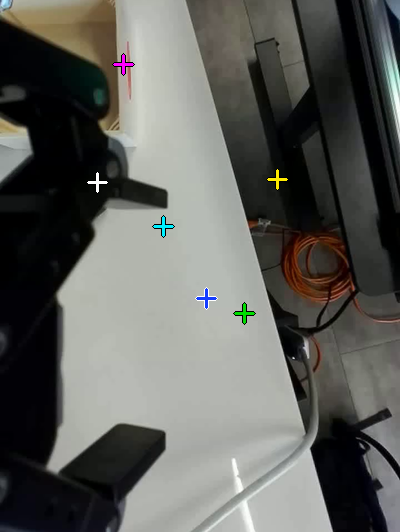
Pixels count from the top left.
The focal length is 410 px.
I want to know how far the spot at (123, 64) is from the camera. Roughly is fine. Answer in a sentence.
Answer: The spot at (123, 64) sits about 36 centimetres away.
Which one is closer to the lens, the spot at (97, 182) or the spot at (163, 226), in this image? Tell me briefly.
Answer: Going with the spot at (97, 182).
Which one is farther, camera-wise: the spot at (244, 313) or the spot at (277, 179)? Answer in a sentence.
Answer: I'd go with the spot at (277, 179).
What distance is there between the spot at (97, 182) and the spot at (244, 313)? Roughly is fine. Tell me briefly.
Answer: approx 36 centimetres
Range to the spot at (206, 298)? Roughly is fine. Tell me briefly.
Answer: 44 centimetres or so.
